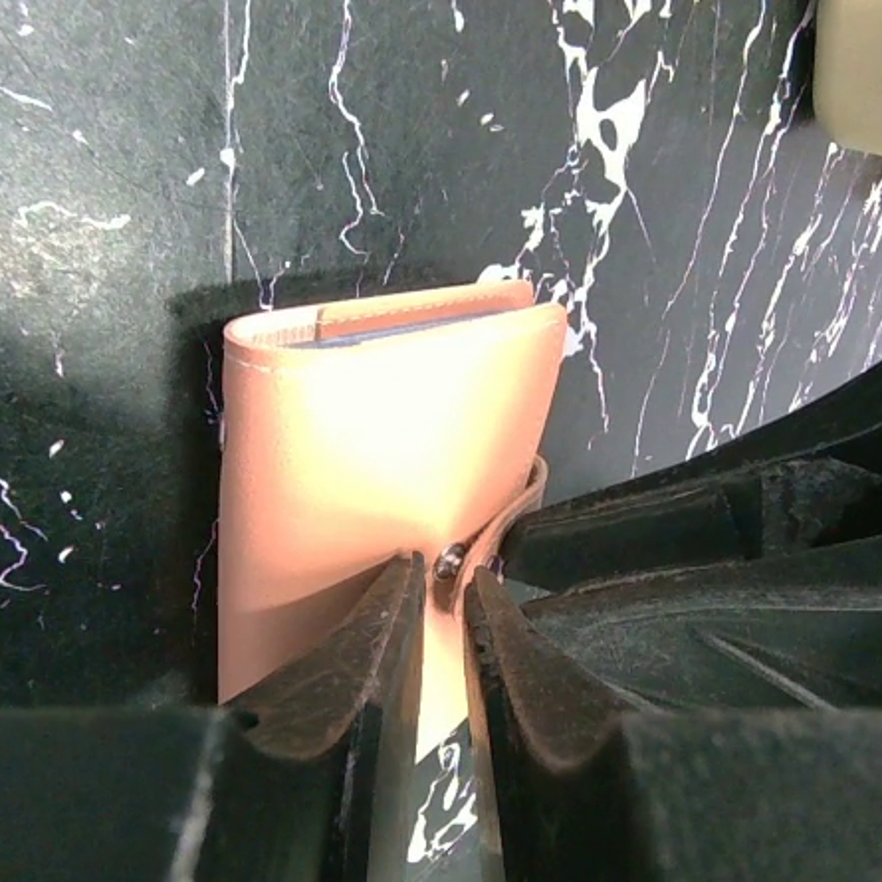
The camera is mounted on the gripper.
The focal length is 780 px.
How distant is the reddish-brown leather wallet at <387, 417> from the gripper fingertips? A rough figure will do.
4 cm
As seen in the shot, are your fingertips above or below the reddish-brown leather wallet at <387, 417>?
below
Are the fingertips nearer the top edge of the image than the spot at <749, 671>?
yes
